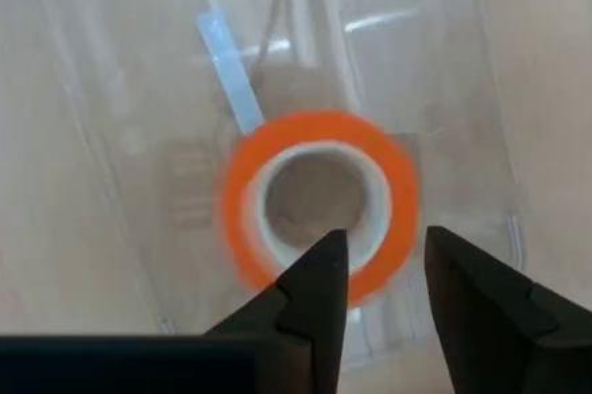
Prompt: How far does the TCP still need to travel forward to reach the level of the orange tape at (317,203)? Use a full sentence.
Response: Depth-wise, along the approach, the orange tape at (317,203) lies in front of the fingers by 55 millimeters.

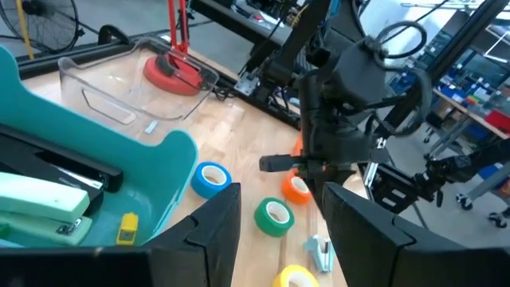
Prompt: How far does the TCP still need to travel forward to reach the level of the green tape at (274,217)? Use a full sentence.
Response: Depth-wise, along the approach, the green tape at (274,217) lies in front of the fingers by 252 millimeters.

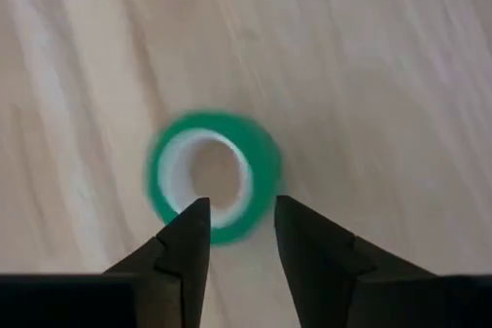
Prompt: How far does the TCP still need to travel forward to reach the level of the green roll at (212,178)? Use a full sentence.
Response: Depth-wise, along the approach, the green roll at (212,178) lies in front of the fingers by 60 millimeters.

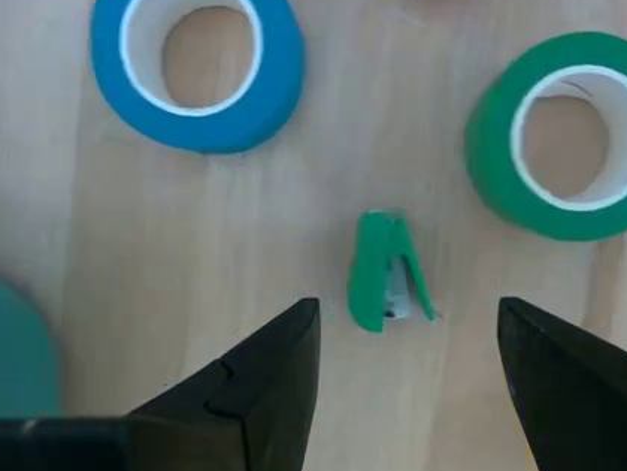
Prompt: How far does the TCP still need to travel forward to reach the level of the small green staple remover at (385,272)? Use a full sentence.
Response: Depth-wise, along the approach, the small green staple remover at (385,272) lies in front of the fingers by 44 millimeters.

